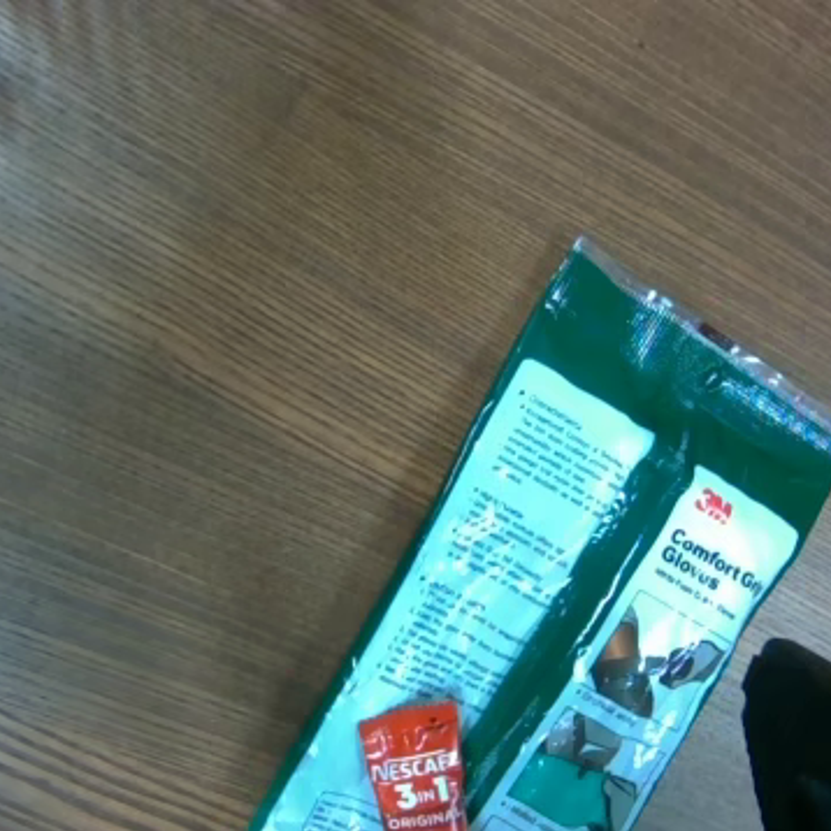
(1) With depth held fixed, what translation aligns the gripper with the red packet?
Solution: Right by 1.7 centimeters, down by 13.2 centimeters
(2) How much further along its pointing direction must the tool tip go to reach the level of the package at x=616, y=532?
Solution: 14.1 centimeters
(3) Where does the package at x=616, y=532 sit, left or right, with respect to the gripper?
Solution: Right
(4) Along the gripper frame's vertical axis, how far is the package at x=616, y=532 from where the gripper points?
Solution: Down by 7.3 centimeters
